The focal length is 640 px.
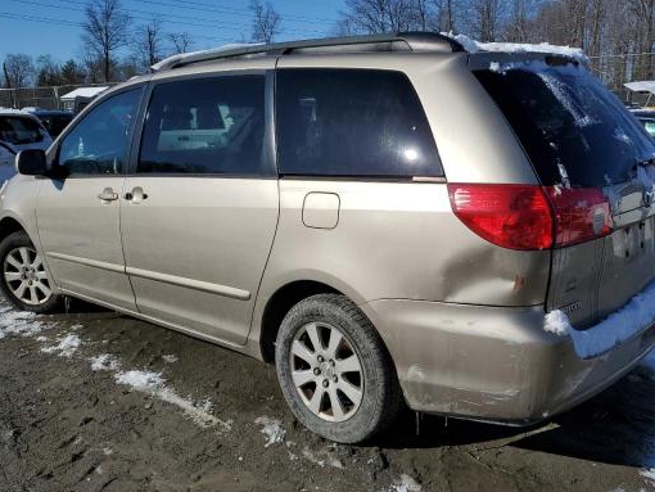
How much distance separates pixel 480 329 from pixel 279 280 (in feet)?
3.44

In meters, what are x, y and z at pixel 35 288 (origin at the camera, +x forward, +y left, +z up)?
(5.17, 2.33, -0.34)

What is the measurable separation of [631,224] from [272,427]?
6.46 feet

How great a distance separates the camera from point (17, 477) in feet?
9.56

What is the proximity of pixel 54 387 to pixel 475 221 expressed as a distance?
279 centimetres

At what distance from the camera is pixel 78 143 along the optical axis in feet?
14.8

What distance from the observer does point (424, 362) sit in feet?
8.58

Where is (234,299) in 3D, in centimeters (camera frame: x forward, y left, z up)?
(337, 49, -28)

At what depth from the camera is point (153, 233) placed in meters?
3.72

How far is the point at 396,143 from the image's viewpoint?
8.89 ft

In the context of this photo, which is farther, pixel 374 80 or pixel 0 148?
pixel 0 148

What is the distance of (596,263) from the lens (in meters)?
2.58

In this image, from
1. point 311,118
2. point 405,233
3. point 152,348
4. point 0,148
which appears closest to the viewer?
point 405,233

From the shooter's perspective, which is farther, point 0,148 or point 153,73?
point 0,148

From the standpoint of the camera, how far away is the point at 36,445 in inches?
126

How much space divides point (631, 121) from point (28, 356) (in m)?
3.97

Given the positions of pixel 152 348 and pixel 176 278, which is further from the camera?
pixel 152 348

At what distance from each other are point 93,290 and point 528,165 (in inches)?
125

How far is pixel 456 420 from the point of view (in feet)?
10.9

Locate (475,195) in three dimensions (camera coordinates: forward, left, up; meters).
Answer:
(2.45, -0.56, 0.19)

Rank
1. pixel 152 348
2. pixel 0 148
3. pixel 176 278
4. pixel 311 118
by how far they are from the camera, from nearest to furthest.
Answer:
pixel 311 118 < pixel 176 278 < pixel 152 348 < pixel 0 148

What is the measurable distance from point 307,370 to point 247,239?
0.71m

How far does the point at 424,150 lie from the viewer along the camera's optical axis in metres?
2.62
